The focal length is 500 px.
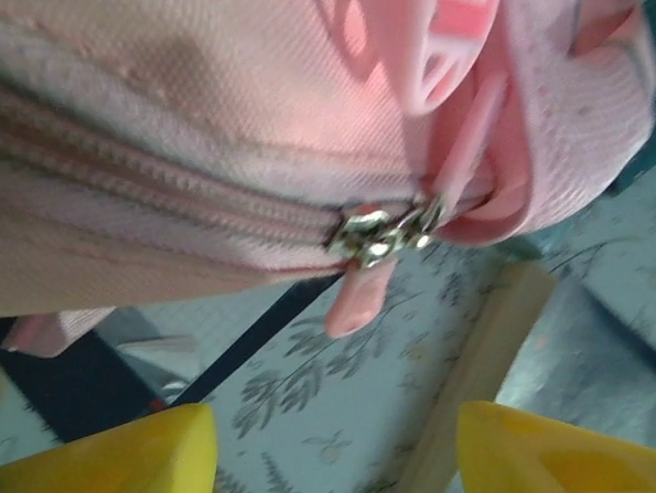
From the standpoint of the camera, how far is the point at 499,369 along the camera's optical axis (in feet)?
0.725

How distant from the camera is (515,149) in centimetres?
10.1

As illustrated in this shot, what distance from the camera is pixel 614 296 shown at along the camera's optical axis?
27.6 cm

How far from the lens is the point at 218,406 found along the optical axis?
0.224m

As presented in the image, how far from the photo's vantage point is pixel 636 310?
27.8 centimetres

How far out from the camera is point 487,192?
0.109m

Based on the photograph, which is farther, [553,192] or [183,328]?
[183,328]

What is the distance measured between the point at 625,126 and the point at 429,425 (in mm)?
171

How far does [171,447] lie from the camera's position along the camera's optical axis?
0.243 ft

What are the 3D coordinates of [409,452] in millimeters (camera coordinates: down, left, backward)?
(100, -40, -241)

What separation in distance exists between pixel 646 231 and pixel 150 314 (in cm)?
27.2

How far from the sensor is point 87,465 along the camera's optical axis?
72mm

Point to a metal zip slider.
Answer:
(377, 233)

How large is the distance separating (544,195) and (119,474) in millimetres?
93

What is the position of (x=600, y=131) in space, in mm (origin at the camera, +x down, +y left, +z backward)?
(-27, -63, -114)

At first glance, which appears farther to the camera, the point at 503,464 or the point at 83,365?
the point at 83,365

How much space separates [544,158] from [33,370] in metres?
0.199

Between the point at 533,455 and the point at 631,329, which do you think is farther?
the point at 631,329
